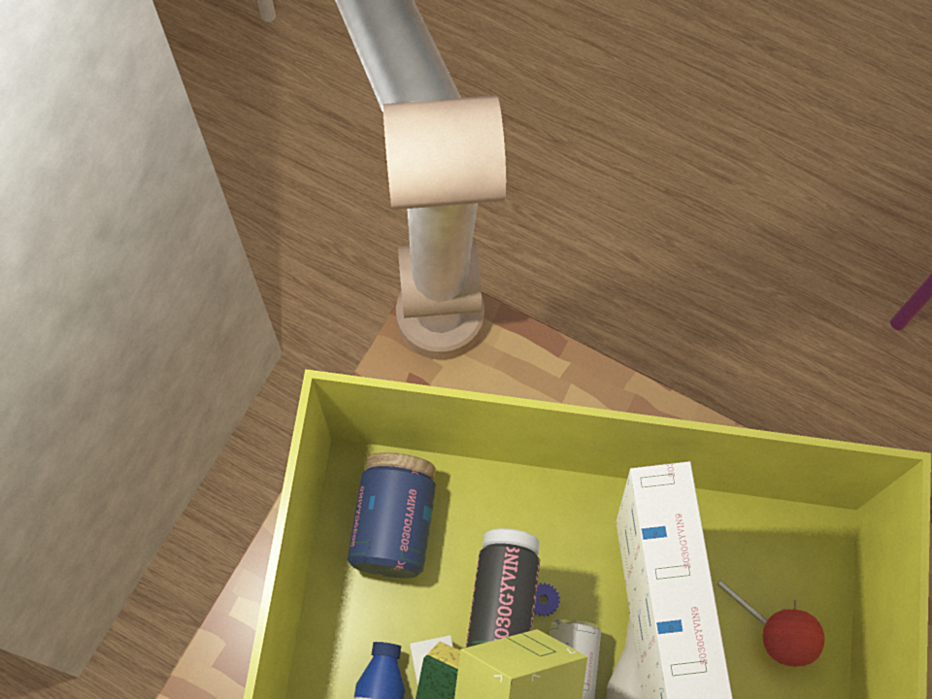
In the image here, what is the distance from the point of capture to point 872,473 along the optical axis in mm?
1308

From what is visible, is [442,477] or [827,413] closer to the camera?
[442,477]

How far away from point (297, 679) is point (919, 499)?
25.71 inches

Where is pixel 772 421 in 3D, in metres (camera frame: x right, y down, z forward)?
(0.535, 0.126, 2.300)

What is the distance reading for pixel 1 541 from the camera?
1.611m

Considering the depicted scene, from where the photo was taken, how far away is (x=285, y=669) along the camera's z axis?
135.2 cm

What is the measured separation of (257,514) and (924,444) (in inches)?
45.60

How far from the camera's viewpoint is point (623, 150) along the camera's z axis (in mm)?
2475

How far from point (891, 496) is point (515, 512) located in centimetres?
39.4

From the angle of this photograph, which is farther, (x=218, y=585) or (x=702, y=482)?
(x=218, y=585)

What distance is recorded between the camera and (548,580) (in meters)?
1.419

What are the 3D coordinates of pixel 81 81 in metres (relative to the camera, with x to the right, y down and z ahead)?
(-0.371, -0.259, 1.271)

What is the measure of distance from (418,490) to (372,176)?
46.50 inches

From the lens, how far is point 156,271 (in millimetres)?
1654

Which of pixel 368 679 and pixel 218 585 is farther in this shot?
pixel 218 585

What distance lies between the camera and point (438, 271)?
1.228 m

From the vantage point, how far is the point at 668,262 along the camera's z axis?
239.9cm
